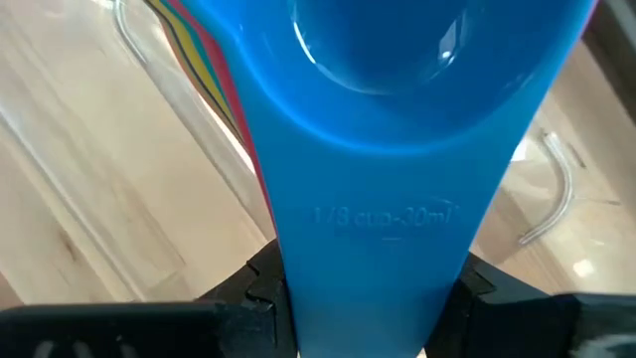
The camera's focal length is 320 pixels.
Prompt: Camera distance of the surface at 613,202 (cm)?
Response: approximately 16.2 cm

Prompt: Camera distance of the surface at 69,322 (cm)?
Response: approximately 3.4 cm

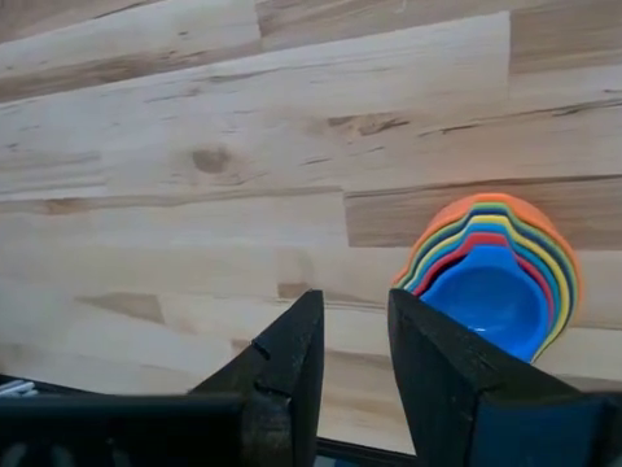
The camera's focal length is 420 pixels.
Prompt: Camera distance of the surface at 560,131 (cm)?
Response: approximately 22.5 cm

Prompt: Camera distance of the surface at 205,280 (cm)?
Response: approximately 35.9 cm

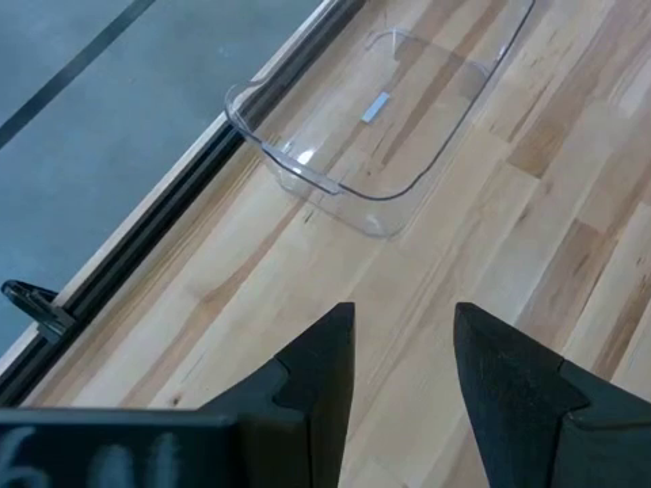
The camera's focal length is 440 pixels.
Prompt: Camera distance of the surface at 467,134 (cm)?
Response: approximately 43.6 cm

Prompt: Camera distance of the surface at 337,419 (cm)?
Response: approximately 7.9 cm

